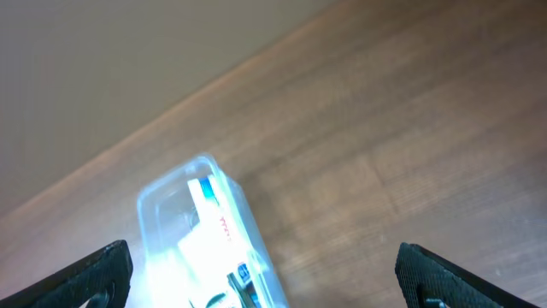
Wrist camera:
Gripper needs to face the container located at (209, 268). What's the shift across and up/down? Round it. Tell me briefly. Slide 8 centimetres to the left and 22 centimetres down.
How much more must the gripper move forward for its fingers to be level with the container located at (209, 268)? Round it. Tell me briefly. Roughly 19 centimetres ahead of the tips.
